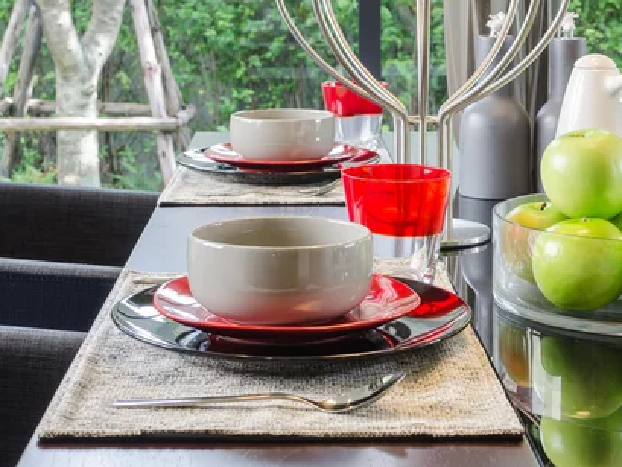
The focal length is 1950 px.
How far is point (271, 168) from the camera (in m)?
2.402
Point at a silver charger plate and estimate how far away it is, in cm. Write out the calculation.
Pixel: (355, 346)
Endpoints: (117, 327), (470, 321)
Span in pixels = √((470 - 117)² + (327 - 321)²) = 353 px
Actual span ≈ 27.7 cm
Depth = focal length × actual span / span in pixels = 1950 × 27.7 / 353 = 153.0 cm
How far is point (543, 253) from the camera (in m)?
1.577
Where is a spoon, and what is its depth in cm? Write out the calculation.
Pixel: (323, 406)
Endpoints: (113, 403), (402, 379)
Span in pixels = √((402 - 113)² + (403 - 379)²) = 290 px
Actual span ≈ 21.0 cm
Depth = focal length × actual span / span in pixels = 1950 × 21.0 / 290 = 141.2 cm
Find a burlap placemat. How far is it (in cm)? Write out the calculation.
Pixel: (152, 371)
Endpoints: (61, 385), (508, 403)
Span in pixels = √((508 - 61)² + (403 - 385)²) = 447 px
Actual span ≈ 32.9 cm
Depth = focal length × actual span / span in pixels = 1950 × 32.9 / 447 = 143.5 cm
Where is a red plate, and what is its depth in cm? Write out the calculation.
Pixel: (362, 317)
Endpoints: (161, 314), (420, 301)
Span in pixels = √((420 - 161)² + (314 - 301)²) = 259 px
Actual span ≈ 20.9 cm
Depth = focal length × actual span / span in pixels = 1950 × 20.9 / 259 = 157.4 cm
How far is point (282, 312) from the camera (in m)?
1.501
